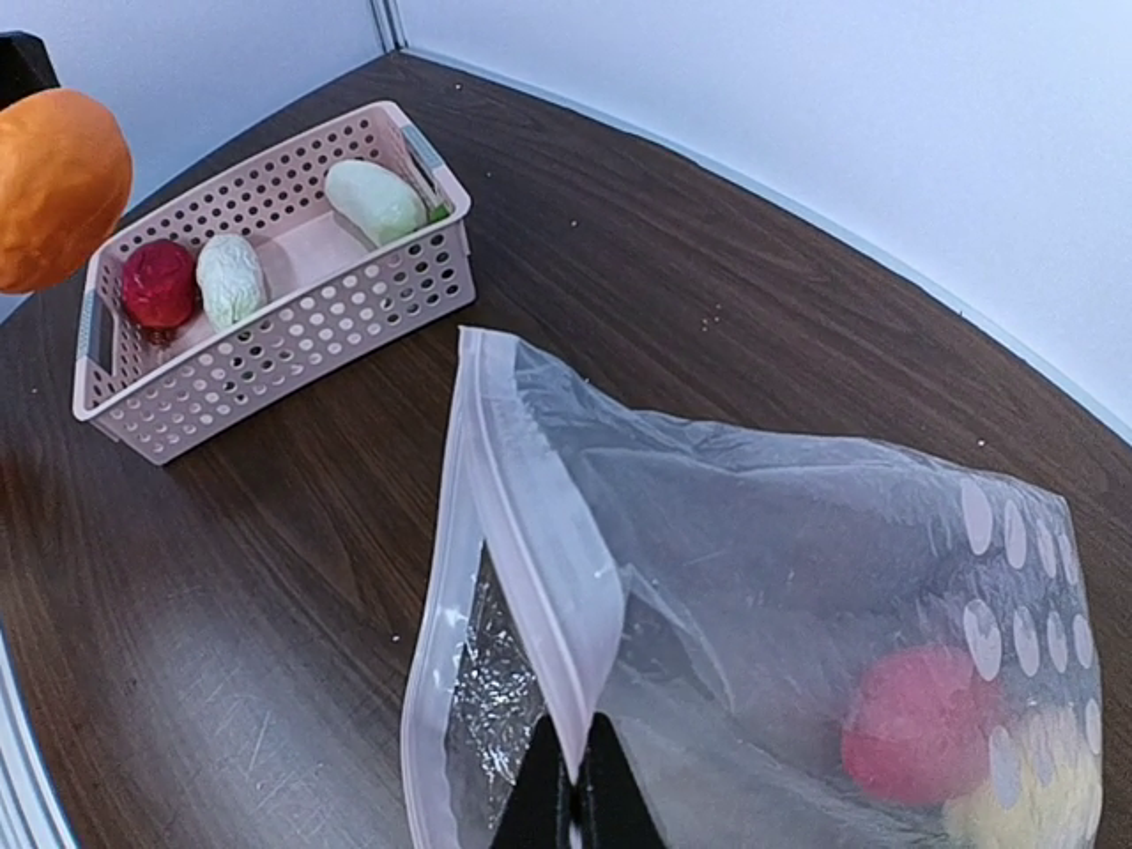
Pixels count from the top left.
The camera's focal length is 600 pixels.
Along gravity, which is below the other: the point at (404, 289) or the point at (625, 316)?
point at (625, 316)
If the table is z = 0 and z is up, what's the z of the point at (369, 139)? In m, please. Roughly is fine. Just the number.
0.06
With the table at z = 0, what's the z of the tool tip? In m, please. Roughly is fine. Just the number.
0.20
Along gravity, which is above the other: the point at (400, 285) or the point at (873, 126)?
point at (873, 126)
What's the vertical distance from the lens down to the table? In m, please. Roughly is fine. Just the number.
0.31
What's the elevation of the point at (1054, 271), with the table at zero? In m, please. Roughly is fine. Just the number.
0.06
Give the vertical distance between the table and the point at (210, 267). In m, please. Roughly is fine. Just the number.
0.05
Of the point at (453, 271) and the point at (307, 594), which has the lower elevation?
point at (307, 594)
